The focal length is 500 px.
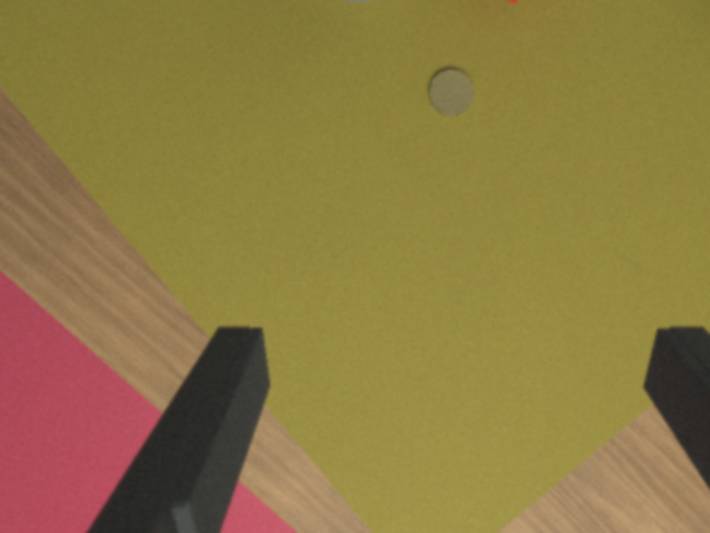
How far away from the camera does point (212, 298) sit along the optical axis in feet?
0.783

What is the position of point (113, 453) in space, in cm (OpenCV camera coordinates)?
(-46.1, 35.5, 102.6)

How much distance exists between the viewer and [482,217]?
24.1cm

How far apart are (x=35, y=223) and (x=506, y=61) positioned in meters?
0.229

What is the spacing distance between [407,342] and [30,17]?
8.75 inches

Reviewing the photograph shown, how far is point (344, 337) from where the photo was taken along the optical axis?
24.4cm

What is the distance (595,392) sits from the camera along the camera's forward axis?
255 mm

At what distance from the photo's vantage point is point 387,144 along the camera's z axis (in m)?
0.234

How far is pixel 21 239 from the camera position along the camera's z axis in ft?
0.760

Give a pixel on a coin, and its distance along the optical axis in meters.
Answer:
[451, 92], 0.231 meters

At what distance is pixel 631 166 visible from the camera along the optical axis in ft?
0.794

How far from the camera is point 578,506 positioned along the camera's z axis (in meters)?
0.262

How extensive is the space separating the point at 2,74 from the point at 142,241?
9.2 centimetres

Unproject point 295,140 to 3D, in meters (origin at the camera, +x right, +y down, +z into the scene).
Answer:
(-0.027, -0.059, 0.232)
